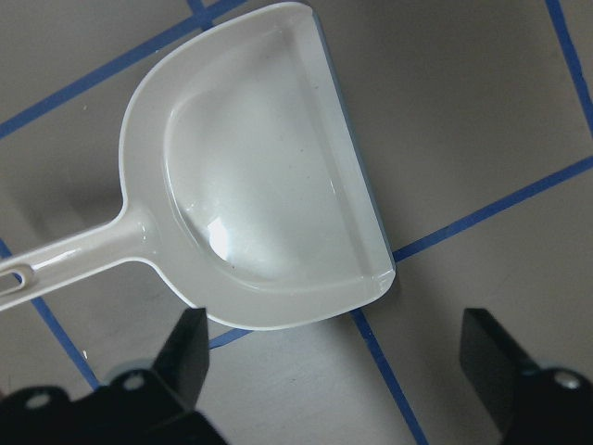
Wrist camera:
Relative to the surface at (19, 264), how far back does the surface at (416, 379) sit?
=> About 10.0 cm
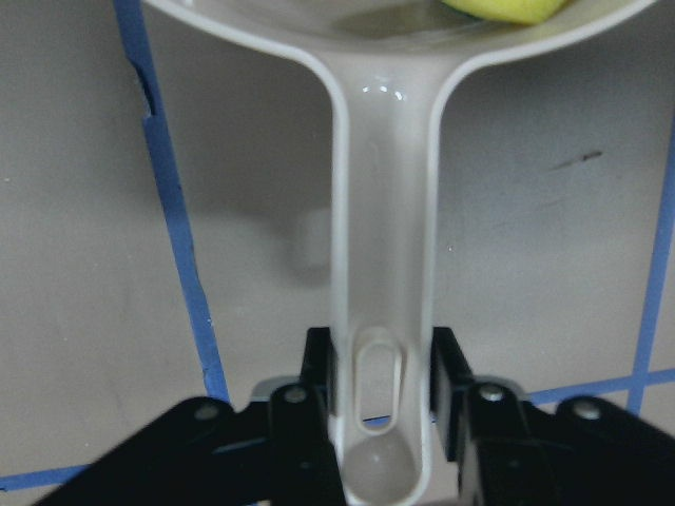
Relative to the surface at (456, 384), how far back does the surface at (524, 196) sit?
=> About 11.5 cm
